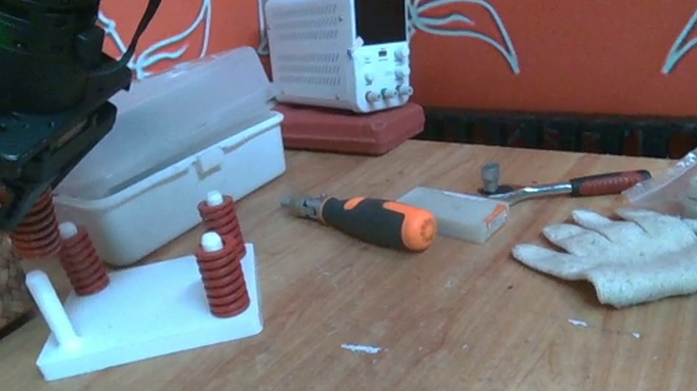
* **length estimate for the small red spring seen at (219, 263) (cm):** 6.2
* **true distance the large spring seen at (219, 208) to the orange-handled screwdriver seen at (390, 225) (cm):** 13.9
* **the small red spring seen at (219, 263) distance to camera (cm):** 36.5
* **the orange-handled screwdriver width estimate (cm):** 3.5
